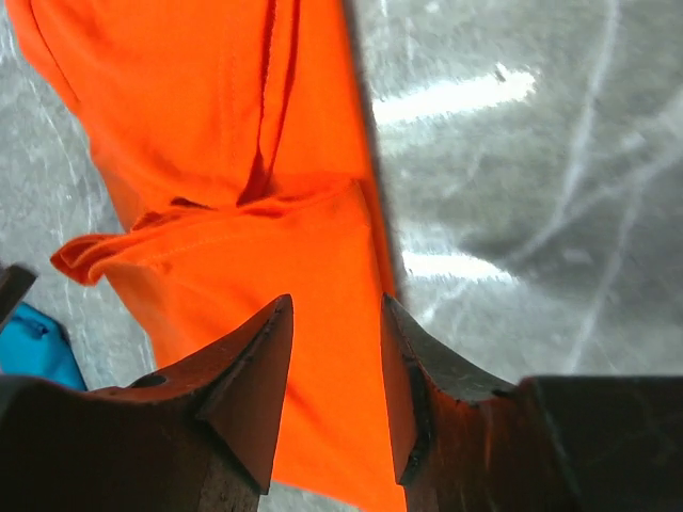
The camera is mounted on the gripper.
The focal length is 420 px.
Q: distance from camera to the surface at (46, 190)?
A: about 37.2 centimetres
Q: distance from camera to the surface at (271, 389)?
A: about 11.3 centimetres
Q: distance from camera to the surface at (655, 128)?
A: about 12.2 centimetres
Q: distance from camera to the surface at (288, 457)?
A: about 25.8 centimetres
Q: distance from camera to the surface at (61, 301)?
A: about 44.2 centimetres
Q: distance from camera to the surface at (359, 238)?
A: about 17.8 centimetres
